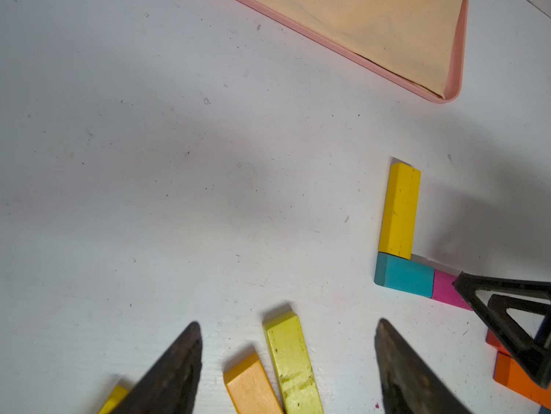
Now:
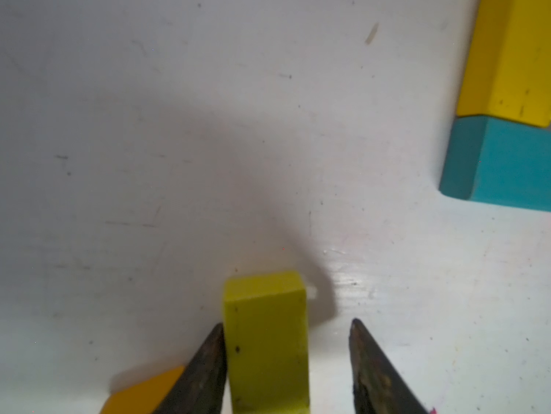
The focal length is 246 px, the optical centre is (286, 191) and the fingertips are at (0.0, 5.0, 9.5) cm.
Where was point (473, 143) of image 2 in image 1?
[383, 263]
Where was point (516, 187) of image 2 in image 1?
[401, 282]
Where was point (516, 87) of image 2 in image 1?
[396, 244]
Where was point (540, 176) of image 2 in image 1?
[409, 278]
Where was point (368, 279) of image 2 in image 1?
[345, 321]
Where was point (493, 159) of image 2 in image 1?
[391, 270]
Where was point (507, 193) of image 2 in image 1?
[397, 284]
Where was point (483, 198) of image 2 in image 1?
[390, 286]
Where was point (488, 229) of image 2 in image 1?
[396, 302]
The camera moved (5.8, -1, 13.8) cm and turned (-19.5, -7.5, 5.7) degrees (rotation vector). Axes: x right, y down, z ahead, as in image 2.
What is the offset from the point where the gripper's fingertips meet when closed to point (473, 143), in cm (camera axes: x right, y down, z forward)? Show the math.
Same point in image 1: (383, 263)
Lens distortion: small
Corrected for the turn = (383, 263) rotated by (19.5, 7.5, -5.7) degrees = (421, 167)
Disparity in x = 421 − 473 = -52 px
Pixels from centre = 421 − 286 = 135 px
Depth = (focal length × move right − pixels from centre × move ahead) / disparity = (246 × 5.8 − 135 × 13.8) / (-52) = (1426.8 − 1863) / (-52) = -436.2 / (-52) = 8.4 cm
Right of the camera = (x − centre x) × depth / focal length = (473 − 286) × 8.4 / 246 = 6.4 cm
Down from the camera = (y − centre y) × depth / focal length = (143 − 191) × 8.4 / 246 = -1.6 cm
From the fingertips = (right, down, depth) − fingertips = (6.4, -1.6, 8.4) − (0.0, 5.0, 9.5) = (6.4, -6.6, -1.1) cm
Between the fingers? no
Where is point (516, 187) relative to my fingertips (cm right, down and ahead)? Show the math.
Same point in image 1: (401, 282)
Lens distortion: small
Corrected for the turn = (401, 282) rotated by (19.5, 7.5, -5.7) degrees = (440, 184)
Disparity in x = 440 − 516 = -76 px
Pixels from centre = 440 − 286 = 154 px
Depth = (focal length × move right − pixels from centre × move ahead) / disparity = (246 × 5.8 − 154 × 13.8) / (-76) = (1426.8 − 2125.2) / (-76) = -698.4 / (-76) = 9.2 cm
Right of the camera = (x − centre x) × depth / focal length = (516 − 286) × 9.2 / 246 = 8.6 cm
Down from the camera = (y − centre y) × depth / focal length = (187 − 191) × 9.2 / 246 = -0.1 cm
From the fingertips = (right, down, depth) − fingertips = (8.6, -0.1, 9.2) − (0.0, 5.0, 9.5) = (8.6, -5.1, -0.3) cm
Between the fingers? no
